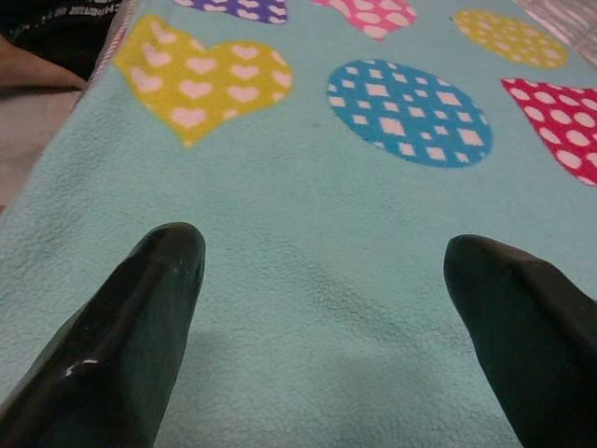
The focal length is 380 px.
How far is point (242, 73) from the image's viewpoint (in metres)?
0.267

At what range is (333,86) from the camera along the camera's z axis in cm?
28.3

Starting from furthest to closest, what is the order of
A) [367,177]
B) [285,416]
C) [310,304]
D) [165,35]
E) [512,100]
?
[512,100], [165,35], [367,177], [310,304], [285,416]

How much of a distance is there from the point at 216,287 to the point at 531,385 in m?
0.116

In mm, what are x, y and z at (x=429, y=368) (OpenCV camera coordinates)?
(50, 56, 149)

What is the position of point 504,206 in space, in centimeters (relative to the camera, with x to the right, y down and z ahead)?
(12.5, -1.1, 23.4)

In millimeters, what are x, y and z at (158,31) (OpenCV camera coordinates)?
(-103, -138, 270)

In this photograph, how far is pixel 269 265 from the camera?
16.7 centimetres

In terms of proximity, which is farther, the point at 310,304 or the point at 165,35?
the point at 165,35

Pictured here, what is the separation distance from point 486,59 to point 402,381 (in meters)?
0.361

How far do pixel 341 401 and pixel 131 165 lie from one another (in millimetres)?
145

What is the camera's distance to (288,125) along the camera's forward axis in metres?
0.239

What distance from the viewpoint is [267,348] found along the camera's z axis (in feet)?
0.466

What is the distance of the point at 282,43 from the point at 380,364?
0.864ft

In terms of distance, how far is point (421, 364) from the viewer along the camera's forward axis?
0.489 feet

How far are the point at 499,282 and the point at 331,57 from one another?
10.97 inches

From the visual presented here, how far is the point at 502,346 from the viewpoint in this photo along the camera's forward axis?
0.253 ft

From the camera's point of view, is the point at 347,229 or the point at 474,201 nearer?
the point at 347,229

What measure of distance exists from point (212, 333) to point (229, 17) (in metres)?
0.277

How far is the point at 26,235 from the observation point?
5.83 inches

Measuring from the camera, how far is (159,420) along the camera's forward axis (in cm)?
7.4

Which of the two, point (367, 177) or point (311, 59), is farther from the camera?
point (311, 59)

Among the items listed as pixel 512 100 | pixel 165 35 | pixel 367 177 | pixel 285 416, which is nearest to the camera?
pixel 285 416
